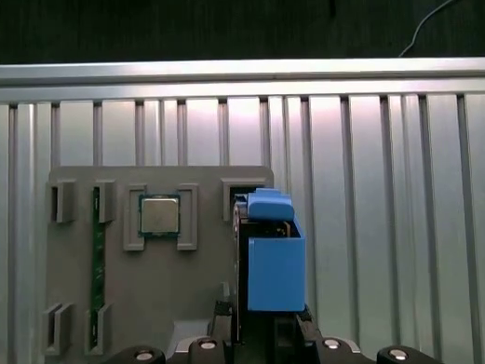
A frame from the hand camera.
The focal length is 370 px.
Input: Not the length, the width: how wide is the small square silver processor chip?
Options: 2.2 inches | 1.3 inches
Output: 1.3 inches
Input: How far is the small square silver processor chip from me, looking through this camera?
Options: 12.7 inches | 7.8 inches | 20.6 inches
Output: 12.7 inches
